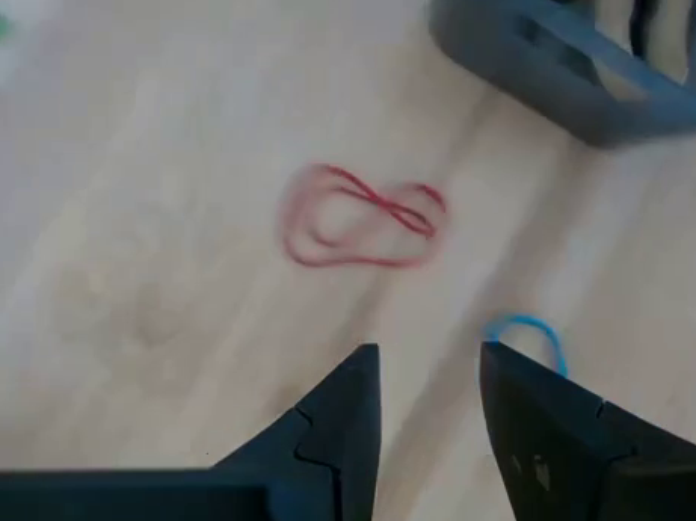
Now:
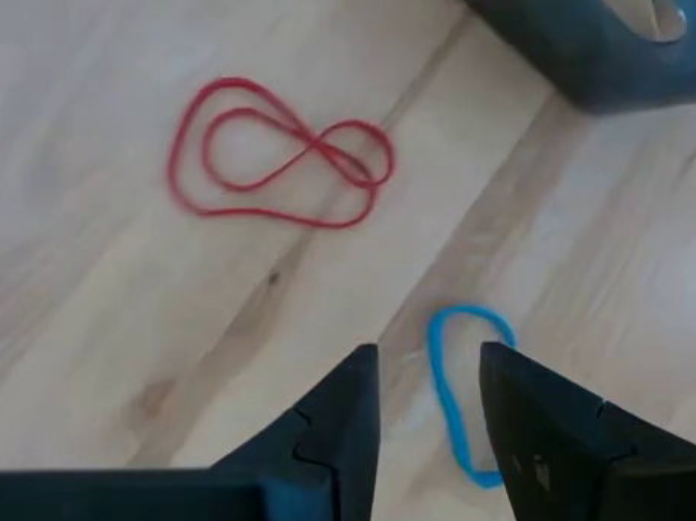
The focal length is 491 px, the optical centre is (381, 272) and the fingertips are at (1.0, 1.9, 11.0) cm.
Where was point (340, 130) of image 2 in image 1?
[404, 193]
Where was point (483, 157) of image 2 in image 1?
[519, 197]
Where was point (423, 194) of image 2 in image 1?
[472, 232]
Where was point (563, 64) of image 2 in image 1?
[574, 116]
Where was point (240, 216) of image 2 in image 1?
[336, 265]
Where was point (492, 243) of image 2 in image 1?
[534, 264]
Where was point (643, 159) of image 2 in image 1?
[662, 181]
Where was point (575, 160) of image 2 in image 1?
[599, 189]
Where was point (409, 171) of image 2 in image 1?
[460, 216]
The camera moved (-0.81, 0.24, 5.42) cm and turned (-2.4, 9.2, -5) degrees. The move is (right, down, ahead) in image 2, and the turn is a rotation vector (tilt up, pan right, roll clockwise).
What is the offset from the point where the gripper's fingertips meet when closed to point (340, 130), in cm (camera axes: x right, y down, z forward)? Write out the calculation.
Match in image 1: (404, 193)
Lens distortion: small
Corrected for the turn = (404, 193) rotated by (2.4, -9.2, 5) degrees = (333, 170)
Parallax in y = 170 − 130 = 40 px
Pixels from centre = 170 − 272 = -102 px
Depth = (focal length × move down − pixels from centre × move ahead) / parallax = (491 × 0.24 − (-102) × 5.42) / 40 = (117.84 − (-552.84)) / 40 = 670.68 / 40 = 16.8 cm
Right of the camera = (x − centre x) × depth / focal length = (340 − 381) × 16.8 / 491 = -1.4 cm
Down from the camera = (y − centre y) × depth / focal length = (130 − 272) × 16.8 / 491 = -4.9 cm
Offset = (right, down, depth) − fingertips = (-1.4, -4.9, 16.8) − (1.0, 1.9, 11.0) = (-2.4, -6.8, 5.8) cm
Between the fingers? no
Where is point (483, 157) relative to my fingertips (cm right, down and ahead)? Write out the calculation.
Match in image 1: (519, 197)
Lens distortion: small
Corrected for the turn = (519, 197) rotated by (2.4, -9.2, 5) degrees = (444, 187)
Parallax in x = 444 − 483 = -39 px
Pixels from centre = 444 − 381 = 63 px
Depth = (focal length × move right − pixels from centre × move ahead) / parallax = (491 × (-0.81) − 63 × 5.42) / (-39) = (-397.71 − 341.46) / (-39) = -739.17 / (-39) = 19.0 cm
Right of the camera = (x − centre x) × depth / focal length = (483 − 381) × 19.0 / 491 = 3.9 cm
Down from the camera = (y − centre y) × depth / focal length = (157 − 272) × 19.0 / 491 = -4.5 cm
Offset = (right, down, depth) − fingertips = (3.9, -4.5, 19.0) − (1.0, 1.9, 11.0) = (2.9, -6.4, 8.0) cm
Between the fingers? no
